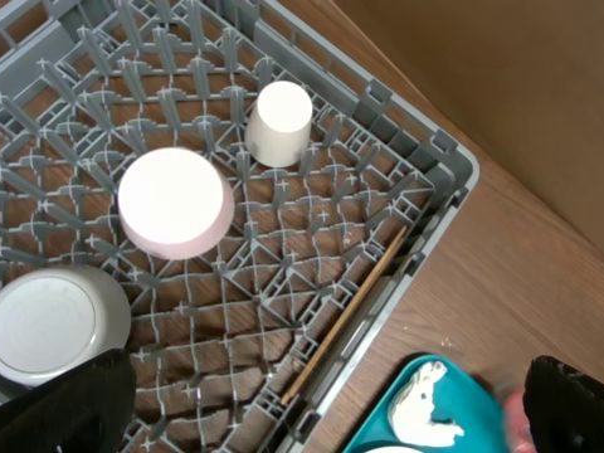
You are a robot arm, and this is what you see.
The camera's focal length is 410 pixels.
Tell me the width of the white cup near (278, 126) in the real world. I need it in m.
0.063
Please report the distance between the lens and the thin wooden stick near (360, 296). I need it in m.
0.486
